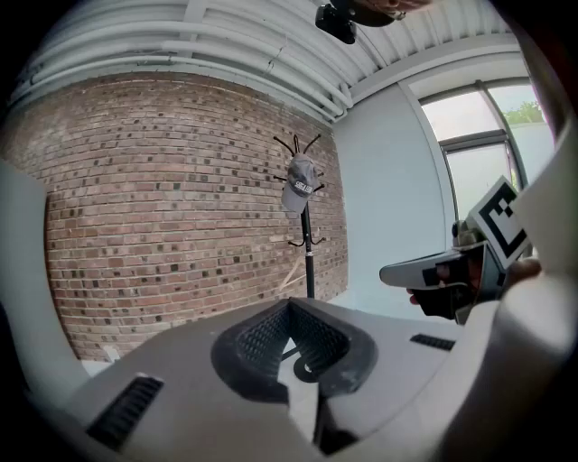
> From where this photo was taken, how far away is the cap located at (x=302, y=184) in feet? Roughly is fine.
2 ft.
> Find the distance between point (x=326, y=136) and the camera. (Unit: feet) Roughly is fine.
5 ft.
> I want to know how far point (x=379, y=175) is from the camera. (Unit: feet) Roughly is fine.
4 ft.
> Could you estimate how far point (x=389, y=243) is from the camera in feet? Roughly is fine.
4 ft.
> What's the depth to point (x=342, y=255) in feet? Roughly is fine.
5 ft.
